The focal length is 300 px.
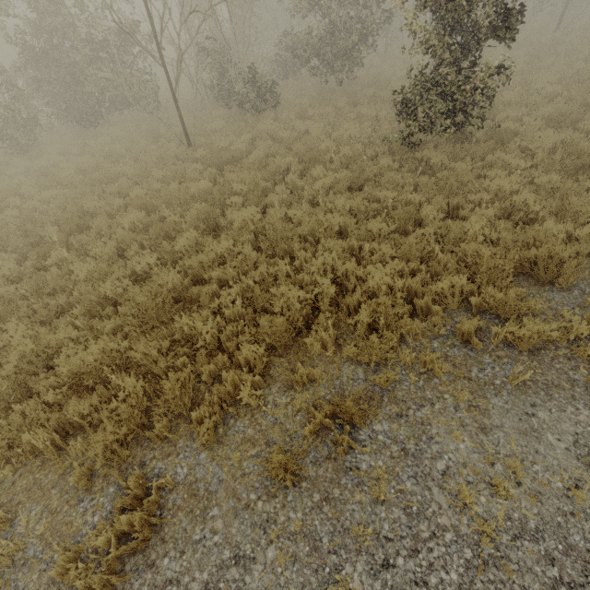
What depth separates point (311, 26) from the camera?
43.3ft

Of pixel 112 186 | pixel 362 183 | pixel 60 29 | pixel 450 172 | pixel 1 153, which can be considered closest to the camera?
pixel 450 172

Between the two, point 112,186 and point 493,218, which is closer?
point 493,218

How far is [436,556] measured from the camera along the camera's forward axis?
2.66m

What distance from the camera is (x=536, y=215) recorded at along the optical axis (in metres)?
5.93

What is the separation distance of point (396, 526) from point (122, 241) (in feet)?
25.2

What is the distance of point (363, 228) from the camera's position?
6.04 meters

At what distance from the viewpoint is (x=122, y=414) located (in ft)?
12.0

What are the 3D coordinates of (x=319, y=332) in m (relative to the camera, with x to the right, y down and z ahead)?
(0.37, 0.56, 4.45)

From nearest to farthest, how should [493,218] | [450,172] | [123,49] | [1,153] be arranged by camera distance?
[493,218], [450,172], [123,49], [1,153]

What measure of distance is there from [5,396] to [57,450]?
1.43 metres

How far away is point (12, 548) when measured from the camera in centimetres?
305

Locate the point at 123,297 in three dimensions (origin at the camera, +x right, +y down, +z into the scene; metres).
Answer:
(-3.21, 0.04, 5.54)

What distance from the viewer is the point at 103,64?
44.4 ft

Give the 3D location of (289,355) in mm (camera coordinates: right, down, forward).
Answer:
(-78, 926, 4523)

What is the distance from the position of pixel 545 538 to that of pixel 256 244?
6258mm

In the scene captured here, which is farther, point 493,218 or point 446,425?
point 493,218

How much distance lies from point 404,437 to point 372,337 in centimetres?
119

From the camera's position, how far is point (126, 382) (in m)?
3.99

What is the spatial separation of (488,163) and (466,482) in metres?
7.78

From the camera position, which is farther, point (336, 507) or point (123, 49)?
point (123, 49)

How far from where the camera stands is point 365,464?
3248mm

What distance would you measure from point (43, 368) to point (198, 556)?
416 centimetres
